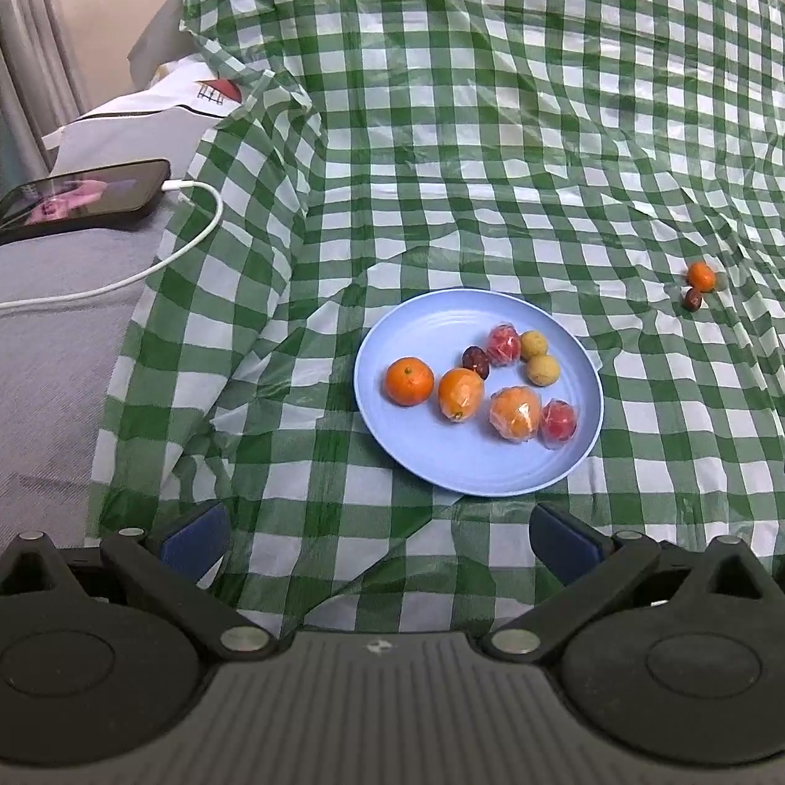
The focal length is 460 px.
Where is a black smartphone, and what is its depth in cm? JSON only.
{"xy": [116, 196], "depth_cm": 26.8}
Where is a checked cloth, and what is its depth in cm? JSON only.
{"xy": [549, 143], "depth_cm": 55.1}
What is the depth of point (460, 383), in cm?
33.7
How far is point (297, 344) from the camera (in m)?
0.389
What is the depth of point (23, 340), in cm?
20.6
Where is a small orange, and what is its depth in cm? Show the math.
Location: (408, 383)
Edges: (391, 364), (426, 399)
Size in the image = √((426 - 391)² + (399 - 364)²) = 49 px
Actual size ≈ 3.7 cm
Distance = focal length · actual size / size in the image = 460 · 3.7 / 49 = 34.7 cm
